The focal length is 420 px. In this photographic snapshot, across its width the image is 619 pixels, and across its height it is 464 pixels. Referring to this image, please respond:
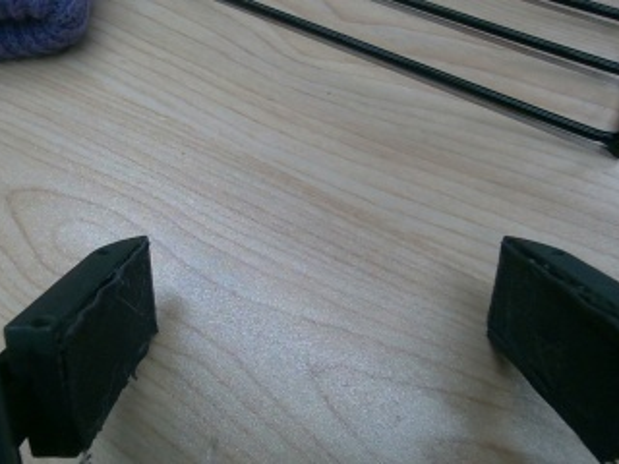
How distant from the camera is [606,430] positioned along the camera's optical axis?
64 millimetres

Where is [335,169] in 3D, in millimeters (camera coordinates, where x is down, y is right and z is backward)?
(-18, 7, -124)

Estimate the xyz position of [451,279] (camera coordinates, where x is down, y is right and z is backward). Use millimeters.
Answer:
(12, 36, -108)

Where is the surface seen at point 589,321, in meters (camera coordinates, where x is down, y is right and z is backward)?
(0.014, 0.042, -0.066)

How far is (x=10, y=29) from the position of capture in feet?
0.432

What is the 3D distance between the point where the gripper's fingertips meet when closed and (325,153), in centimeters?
3.3

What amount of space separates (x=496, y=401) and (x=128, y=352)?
0.257ft

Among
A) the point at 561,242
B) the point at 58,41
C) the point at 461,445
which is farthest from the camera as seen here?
the point at 58,41

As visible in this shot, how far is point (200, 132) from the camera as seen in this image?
12.8 cm

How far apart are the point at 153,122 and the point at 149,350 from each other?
0.072 metres

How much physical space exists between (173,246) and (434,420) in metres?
0.075

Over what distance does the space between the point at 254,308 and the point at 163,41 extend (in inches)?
4.17

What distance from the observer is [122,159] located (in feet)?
0.401

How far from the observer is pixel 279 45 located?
0.149 metres

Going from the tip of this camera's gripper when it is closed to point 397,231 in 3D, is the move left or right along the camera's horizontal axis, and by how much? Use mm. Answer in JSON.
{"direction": "right", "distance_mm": 21}

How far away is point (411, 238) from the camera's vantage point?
0.114 metres

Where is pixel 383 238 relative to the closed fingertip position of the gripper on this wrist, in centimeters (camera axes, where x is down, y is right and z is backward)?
(-0.5, 1.7, -0.1)

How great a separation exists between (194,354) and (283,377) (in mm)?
21

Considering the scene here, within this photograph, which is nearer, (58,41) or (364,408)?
(364,408)

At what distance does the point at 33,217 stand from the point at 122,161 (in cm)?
2.9

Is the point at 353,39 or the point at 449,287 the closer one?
the point at 449,287

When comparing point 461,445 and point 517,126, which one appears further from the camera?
point 517,126

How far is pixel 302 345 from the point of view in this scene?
9.9 centimetres

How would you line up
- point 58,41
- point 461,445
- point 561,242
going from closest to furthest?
point 461,445 → point 561,242 → point 58,41

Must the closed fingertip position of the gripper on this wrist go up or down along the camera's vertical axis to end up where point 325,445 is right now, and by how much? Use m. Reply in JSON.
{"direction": "down", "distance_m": 0.039}

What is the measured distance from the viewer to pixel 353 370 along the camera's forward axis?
0.317ft

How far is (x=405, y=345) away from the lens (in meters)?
0.100
